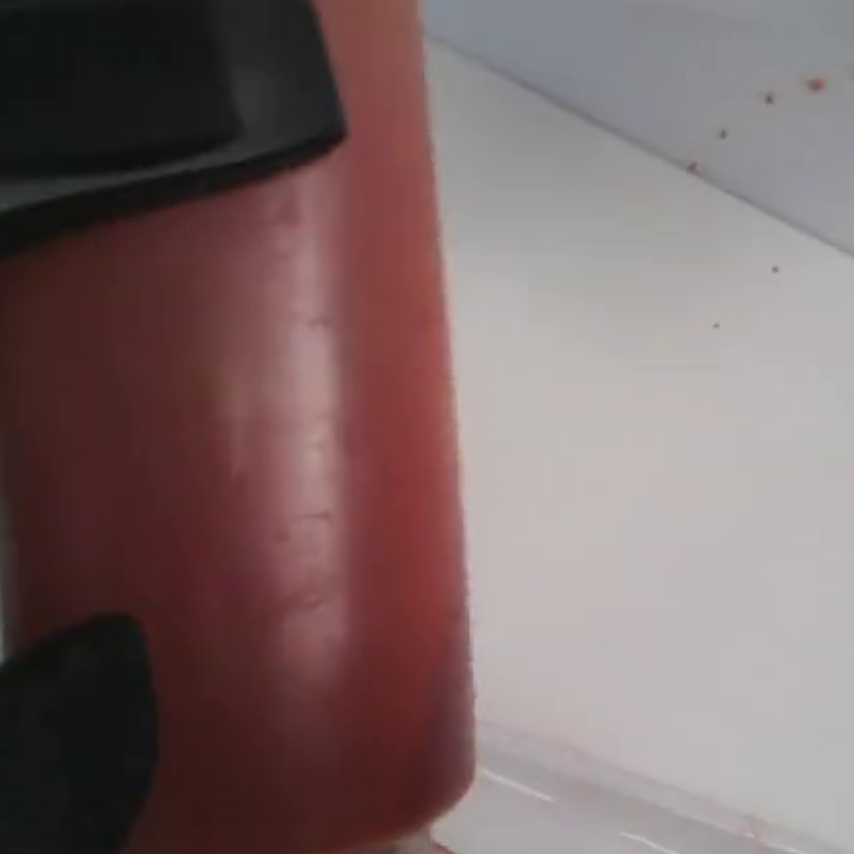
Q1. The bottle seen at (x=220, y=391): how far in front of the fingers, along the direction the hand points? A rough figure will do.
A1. 1 cm in the pointing direction.

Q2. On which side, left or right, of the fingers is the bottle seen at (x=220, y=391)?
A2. The answer is left.

